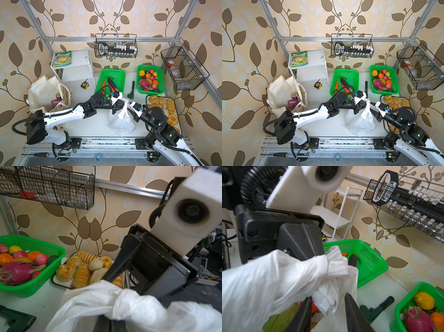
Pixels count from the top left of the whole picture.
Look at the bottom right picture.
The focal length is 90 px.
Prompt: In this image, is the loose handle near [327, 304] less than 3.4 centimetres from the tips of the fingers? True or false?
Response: true

